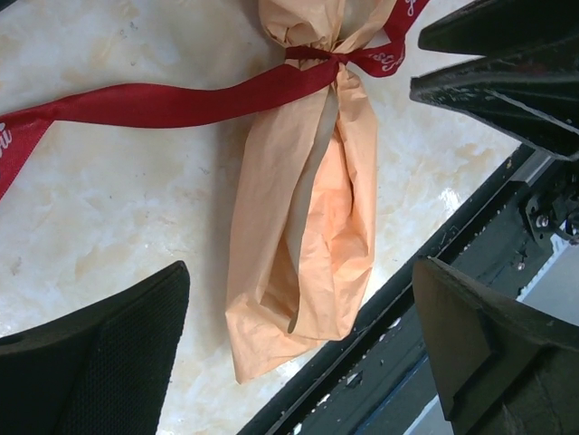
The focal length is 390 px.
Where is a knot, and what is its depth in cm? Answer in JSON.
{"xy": [298, 53], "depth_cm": 22.0}
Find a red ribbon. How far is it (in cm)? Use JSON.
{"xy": [137, 104], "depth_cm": 21.6}
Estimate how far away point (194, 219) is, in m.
0.251
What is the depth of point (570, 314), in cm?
51.8
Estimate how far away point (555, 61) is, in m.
0.136
